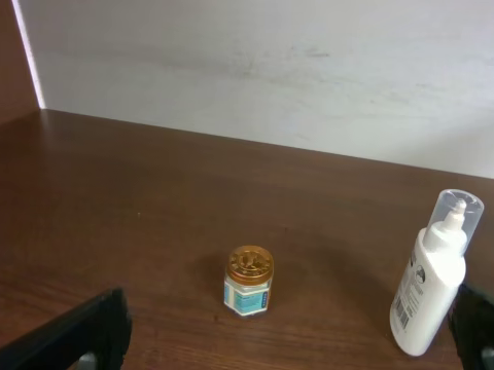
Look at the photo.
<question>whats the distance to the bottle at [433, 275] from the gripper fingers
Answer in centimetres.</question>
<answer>17.0 centimeters</answer>
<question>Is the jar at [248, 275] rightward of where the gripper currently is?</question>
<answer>nope</answer>
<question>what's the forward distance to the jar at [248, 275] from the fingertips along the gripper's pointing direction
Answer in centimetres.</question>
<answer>13.8 centimeters</answer>
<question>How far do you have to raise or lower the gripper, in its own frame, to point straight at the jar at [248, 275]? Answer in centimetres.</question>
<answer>down: 11.1 centimeters</answer>
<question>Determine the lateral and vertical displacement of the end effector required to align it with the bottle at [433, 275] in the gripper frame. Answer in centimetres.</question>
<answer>right: 9.8 centimeters / down: 8.6 centimeters</answer>
